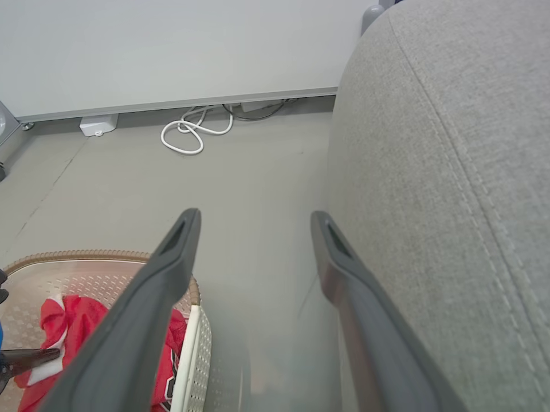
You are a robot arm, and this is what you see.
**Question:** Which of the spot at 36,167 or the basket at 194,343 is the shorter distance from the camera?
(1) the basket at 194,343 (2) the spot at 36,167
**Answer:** (1)

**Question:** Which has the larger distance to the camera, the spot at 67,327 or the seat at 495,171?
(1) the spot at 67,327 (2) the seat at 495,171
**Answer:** (1)

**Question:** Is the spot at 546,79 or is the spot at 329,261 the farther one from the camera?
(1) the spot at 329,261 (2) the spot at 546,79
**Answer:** (2)

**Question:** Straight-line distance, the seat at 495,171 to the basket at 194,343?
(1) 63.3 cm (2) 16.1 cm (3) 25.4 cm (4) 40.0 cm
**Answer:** (3)

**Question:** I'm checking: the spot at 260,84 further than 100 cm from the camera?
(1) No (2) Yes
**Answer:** (1)

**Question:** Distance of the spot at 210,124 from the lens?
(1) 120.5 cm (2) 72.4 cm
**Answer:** (2)

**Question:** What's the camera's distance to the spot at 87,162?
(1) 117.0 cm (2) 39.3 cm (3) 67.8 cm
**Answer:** (3)

